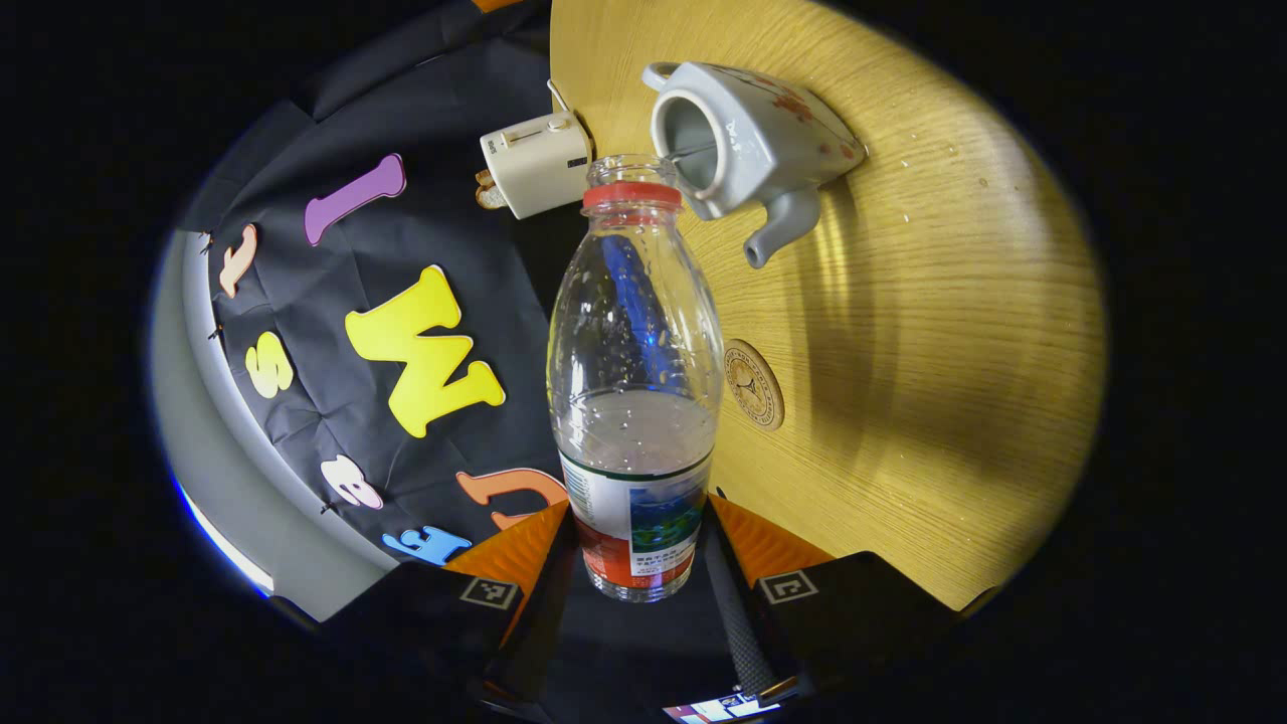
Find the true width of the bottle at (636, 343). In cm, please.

5.5

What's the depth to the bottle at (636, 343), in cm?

8.8

